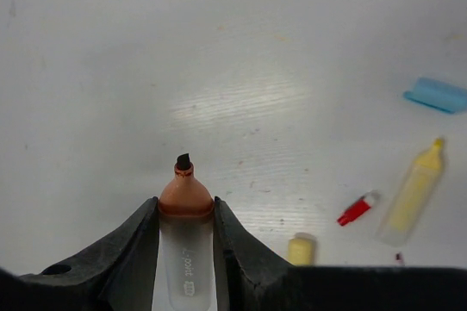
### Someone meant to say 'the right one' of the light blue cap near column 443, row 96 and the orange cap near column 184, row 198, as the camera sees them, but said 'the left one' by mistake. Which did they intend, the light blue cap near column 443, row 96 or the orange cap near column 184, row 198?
the light blue cap

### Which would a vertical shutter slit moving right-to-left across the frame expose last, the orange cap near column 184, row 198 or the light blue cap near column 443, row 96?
the orange cap

